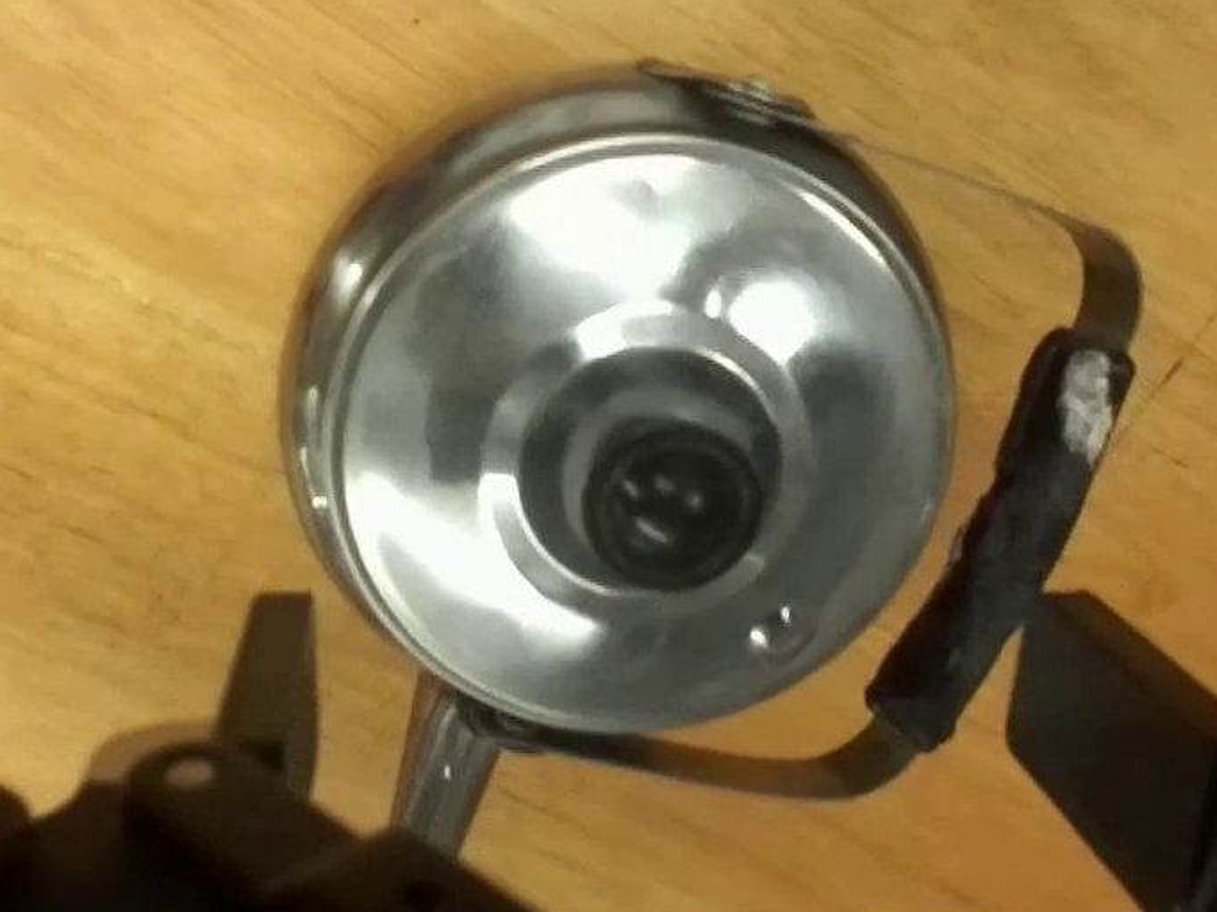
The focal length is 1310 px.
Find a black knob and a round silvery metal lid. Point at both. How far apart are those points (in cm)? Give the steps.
Black knob: pixel (670, 484), depth ≈ 17.2 cm
Round silvery metal lid: pixel (621, 413), depth ≈ 17.2 cm
Difference across the image ≈ 1.1 cm
Depth difference = 17.2 - 17.2 = 0.0 cm
Straight-line distance = sqrt(difference across the image^2 + depth difference^2) = sqrt(1.1^2 + 0.0^2) = 1.1 cm
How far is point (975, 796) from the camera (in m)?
0.307
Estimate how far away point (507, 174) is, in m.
0.176
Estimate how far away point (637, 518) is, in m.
0.173
